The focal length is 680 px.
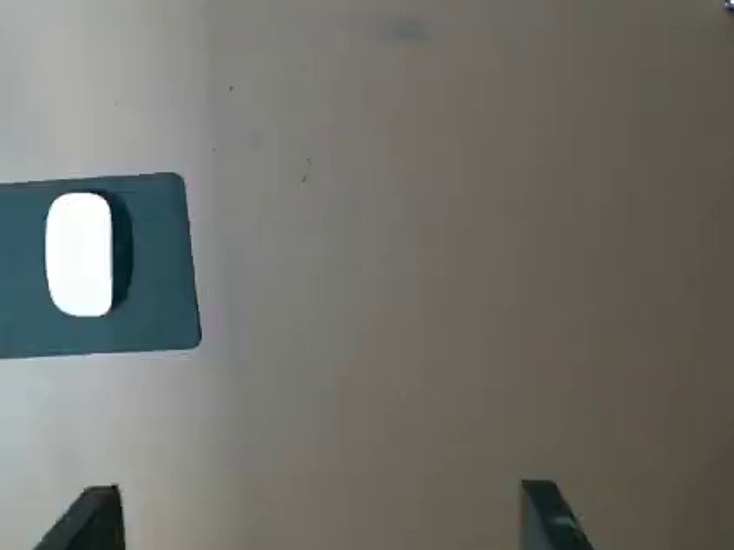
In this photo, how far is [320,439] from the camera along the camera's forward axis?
25.15 inches

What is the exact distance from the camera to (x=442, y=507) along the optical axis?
2.127ft

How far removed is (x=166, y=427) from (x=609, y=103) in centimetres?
50.0

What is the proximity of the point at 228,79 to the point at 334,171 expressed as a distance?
4.83 inches

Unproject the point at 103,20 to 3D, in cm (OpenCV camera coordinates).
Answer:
(-23.0, -22.2, 57.6)

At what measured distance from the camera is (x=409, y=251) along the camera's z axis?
606 mm

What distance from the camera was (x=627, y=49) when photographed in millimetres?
573

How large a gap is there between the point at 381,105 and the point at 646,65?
0.231 meters

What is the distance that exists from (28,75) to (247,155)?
0.677ft

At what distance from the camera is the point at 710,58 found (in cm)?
57.3

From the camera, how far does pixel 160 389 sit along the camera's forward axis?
2.078 feet

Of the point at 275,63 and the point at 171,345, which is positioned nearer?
the point at 275,63

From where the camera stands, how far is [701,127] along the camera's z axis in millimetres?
583

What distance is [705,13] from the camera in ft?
1.860

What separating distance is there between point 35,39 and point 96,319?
25.5cm

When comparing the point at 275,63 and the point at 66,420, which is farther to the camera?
the point at 66,420

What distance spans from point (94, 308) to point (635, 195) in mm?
493

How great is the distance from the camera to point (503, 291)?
24.06 inches

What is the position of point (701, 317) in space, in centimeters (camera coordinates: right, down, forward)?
(30.4, 3.9, 61.2)

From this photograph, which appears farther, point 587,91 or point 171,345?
point 171,345

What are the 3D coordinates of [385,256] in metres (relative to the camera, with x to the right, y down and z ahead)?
(0.016, -0.017, 0.608)
